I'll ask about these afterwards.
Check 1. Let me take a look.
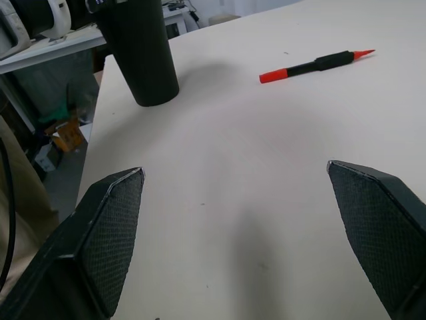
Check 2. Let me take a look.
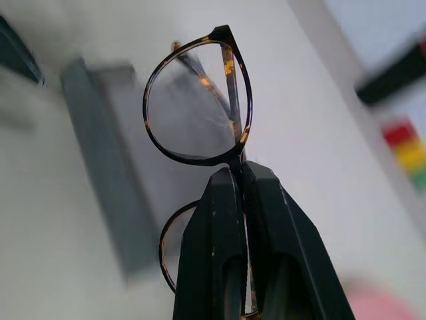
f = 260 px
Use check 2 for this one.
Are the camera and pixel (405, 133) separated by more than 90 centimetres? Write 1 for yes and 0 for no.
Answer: 0
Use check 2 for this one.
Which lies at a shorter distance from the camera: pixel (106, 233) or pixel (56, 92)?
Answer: It's pixel (106, 233).
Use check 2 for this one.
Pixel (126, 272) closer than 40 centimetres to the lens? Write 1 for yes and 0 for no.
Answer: 1
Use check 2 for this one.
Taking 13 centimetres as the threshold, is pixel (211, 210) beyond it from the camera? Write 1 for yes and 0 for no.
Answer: 0
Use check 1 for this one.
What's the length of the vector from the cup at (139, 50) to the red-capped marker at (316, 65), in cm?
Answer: Looks like 20.4 centimetres.
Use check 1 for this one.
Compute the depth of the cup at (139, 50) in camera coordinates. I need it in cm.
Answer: 28.9 centimetres.
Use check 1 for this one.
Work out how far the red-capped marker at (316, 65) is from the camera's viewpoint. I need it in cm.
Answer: Depth: 30.8 centimetres.
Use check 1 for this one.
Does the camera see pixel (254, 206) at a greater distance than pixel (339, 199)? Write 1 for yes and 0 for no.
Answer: 1
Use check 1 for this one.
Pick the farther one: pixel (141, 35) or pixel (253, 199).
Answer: Pixel (141, 35), it's more distant.
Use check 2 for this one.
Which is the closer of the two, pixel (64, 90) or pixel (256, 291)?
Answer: Pixel (256, 291) sits closer.
